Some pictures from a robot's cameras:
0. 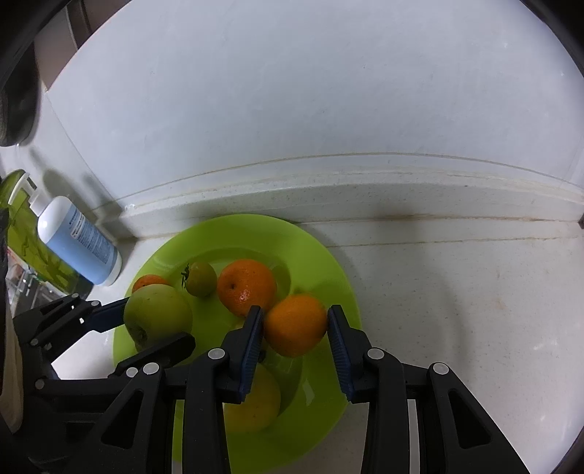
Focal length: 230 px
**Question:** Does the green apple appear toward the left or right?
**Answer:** left

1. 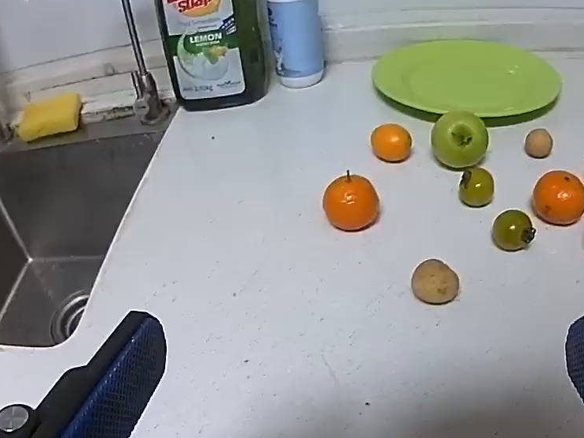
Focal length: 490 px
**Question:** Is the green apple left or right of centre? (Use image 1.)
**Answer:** right

